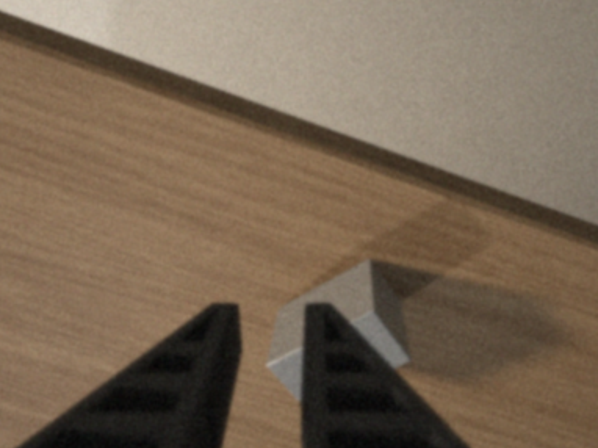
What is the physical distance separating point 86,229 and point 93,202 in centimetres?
1.2

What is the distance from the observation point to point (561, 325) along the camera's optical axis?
0.181 meters

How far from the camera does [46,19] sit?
89.2 cm

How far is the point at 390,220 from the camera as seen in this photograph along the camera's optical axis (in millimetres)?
168

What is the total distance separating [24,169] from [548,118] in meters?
0.926

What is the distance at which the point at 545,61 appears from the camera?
838 mm

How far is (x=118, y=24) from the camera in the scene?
0.883 metres

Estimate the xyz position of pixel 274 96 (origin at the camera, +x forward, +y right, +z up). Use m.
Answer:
(0.912, -0.046, 0.245)

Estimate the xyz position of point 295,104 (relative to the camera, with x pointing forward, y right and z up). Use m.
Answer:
(0.914, -0.007, 0.231)

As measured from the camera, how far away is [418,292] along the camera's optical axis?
0.180 m

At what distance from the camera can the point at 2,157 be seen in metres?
0.172

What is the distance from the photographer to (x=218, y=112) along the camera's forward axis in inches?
6.25

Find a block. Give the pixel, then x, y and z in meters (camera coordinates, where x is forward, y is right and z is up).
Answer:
[359, 304], at (0.154, 0.020, -0.026)
